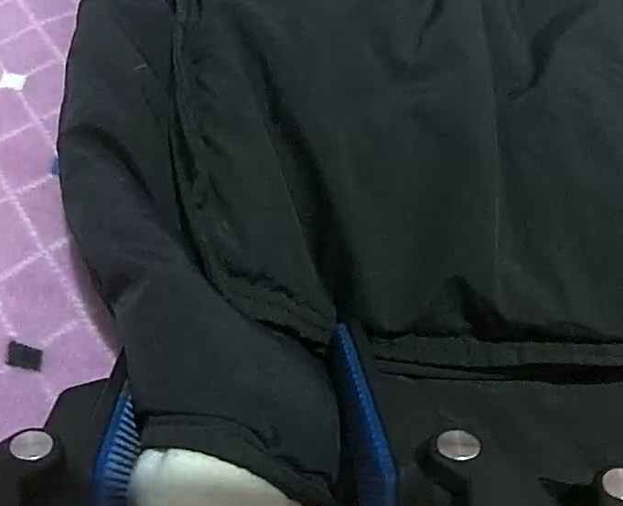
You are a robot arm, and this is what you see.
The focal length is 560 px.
Depth reading at the point at (129, 145)?
The point at (129, 145) sits about 0.127 m away.
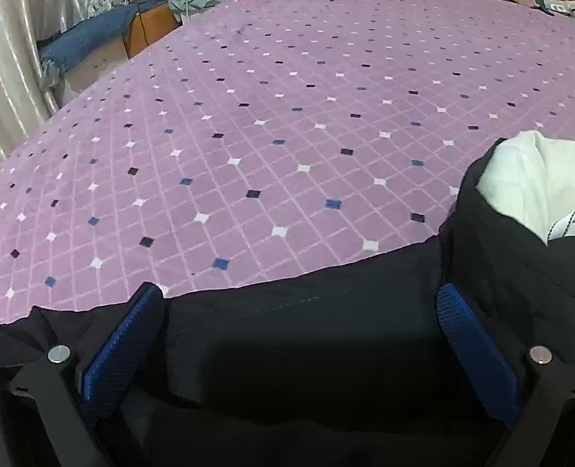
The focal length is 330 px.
Depth reading at the point at (128, 227)?
The point at (128, 227) sits about 0.214 m away.
